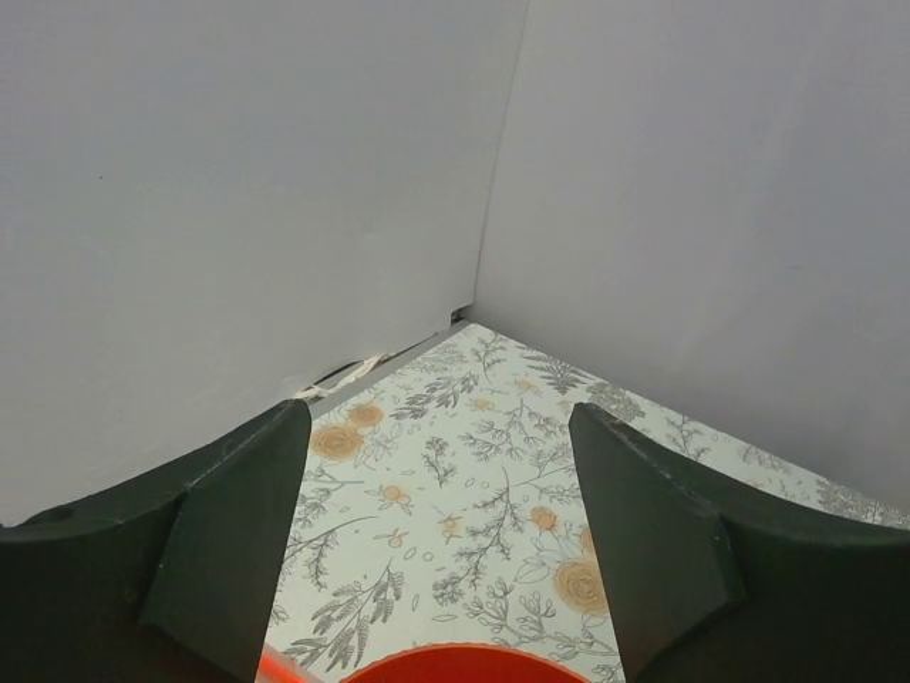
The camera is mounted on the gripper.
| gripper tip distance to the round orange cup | 104 millimeters |
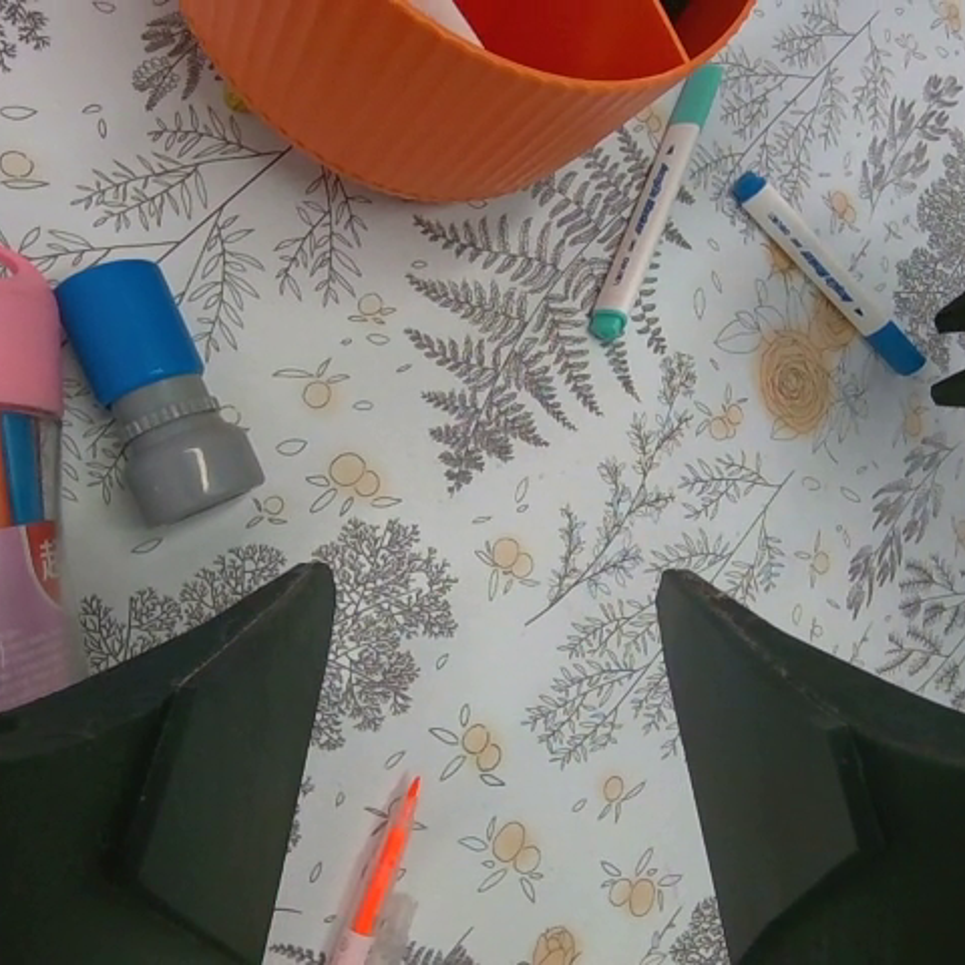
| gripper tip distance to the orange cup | 112 millimeters |
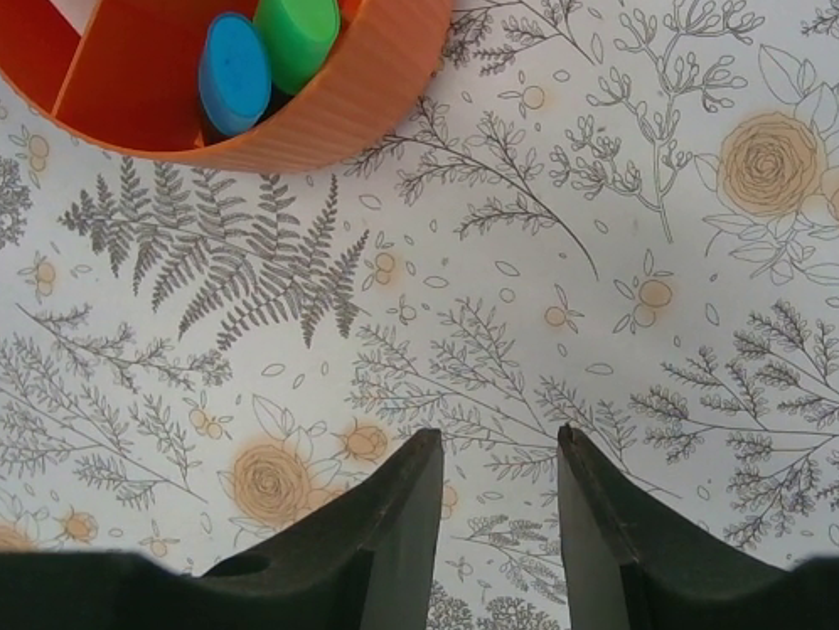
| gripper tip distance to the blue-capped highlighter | 116 millimeters |
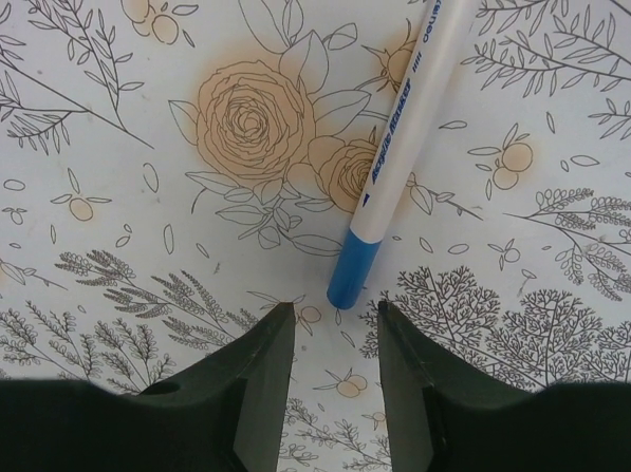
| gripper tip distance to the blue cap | 22 millimeters |
